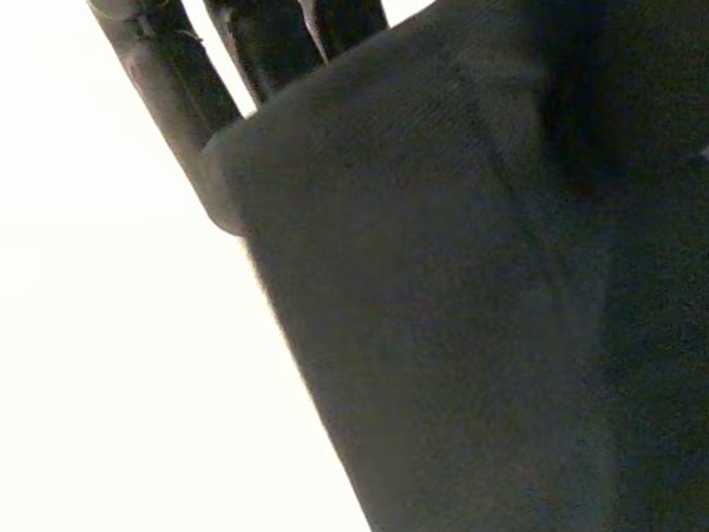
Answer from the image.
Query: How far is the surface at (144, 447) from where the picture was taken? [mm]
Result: about 636 millimeters
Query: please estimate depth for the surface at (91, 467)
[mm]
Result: about 626 millimeters
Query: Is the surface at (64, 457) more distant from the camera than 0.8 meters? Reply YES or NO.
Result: NO
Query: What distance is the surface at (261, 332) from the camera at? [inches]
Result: about 26.0 inches
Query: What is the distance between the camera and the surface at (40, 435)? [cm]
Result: about 61.6 centimeters
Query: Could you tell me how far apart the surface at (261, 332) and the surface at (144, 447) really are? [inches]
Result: about 5.8 inches
